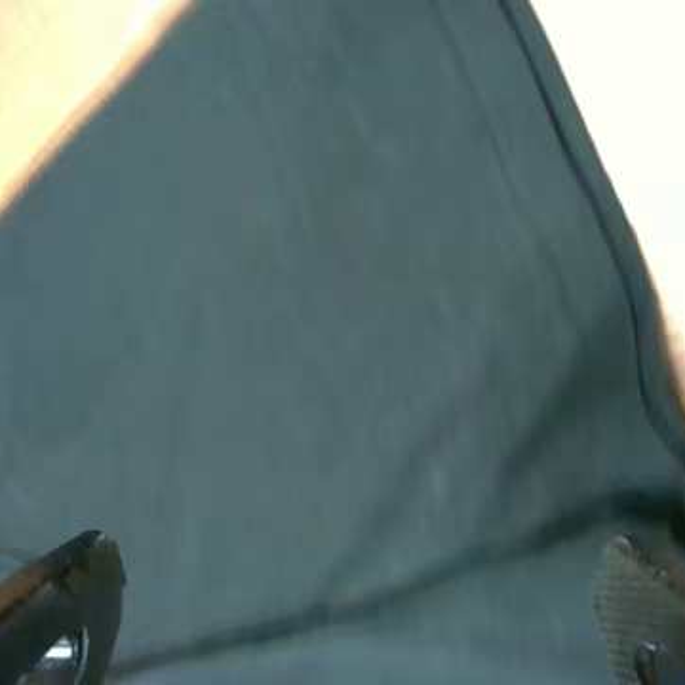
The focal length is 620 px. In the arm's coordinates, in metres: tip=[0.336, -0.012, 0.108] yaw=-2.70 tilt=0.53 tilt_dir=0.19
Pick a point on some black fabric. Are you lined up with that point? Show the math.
Black fabric: at (280, 354)
Spot straight below the gripper: (547, 356)
Gap right in the image ≈ -0.105 m
Gap up in the image ≈ -0.018 m
Image right, in the arm's axes = (cos(yaw), sin(yaw)) = (cos(-2.70), sin(-2.70)) = (-0.904, -0.427)
Image up, in the arm's axes = (-sin(yaw), cos(yaw)) = (0.427, -0.904)
Move = gap right · image right + gap up · image up = -0.105 · (-0.904, -0.427) + (-0.018) · (0.427, -0.904) = (0.087, 0.061) m
New position = tip + move = (0.336, -0.012) + (0.087, 0.061) = (0.423, 0.049) m
Distance to move = √(0.087² + 0.061²) = 0.106 m
Lined up (within 0.02 m)? 0.106 ≥ 0.02, so no
